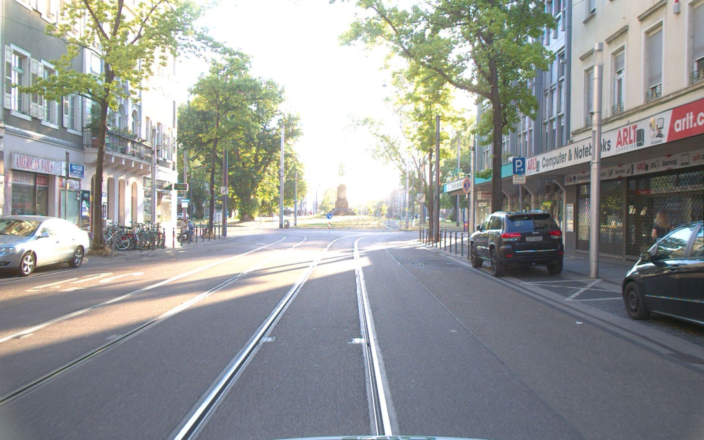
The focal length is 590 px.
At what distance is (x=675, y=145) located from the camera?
51.3 feet

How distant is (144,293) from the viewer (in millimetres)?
11768

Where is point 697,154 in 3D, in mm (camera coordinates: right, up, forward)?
(9377, 1616, 16310)

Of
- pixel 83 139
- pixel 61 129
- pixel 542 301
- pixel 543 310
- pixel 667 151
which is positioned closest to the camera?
pixel 543 310

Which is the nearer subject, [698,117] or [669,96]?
[698,117]

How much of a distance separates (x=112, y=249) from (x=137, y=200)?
1546 cm

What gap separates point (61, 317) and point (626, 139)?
14.9 m

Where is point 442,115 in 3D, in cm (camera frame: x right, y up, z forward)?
(576, 655, 4030)

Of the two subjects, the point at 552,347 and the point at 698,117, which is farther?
the point at 698,117

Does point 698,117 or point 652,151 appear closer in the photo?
point 698,117

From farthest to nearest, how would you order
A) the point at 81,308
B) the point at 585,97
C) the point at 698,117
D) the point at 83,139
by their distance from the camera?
the point at 83,139
the point at 585,97
the point at 698,117
the point at 81,308

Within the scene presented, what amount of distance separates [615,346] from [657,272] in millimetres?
2051

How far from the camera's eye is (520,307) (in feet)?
35.1

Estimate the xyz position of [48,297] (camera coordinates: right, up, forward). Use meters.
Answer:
(-5.77, -1.44, 11.03)

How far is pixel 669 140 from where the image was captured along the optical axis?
1456 cm

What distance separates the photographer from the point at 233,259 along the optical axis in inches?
826

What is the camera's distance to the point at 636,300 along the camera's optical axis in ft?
32.4

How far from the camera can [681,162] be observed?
17.2 metres

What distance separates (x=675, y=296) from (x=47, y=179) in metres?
26.1

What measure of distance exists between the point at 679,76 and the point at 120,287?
16260mm

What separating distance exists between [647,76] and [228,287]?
1527 cm

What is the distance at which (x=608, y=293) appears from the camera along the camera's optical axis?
12.6 metres

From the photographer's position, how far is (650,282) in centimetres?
924
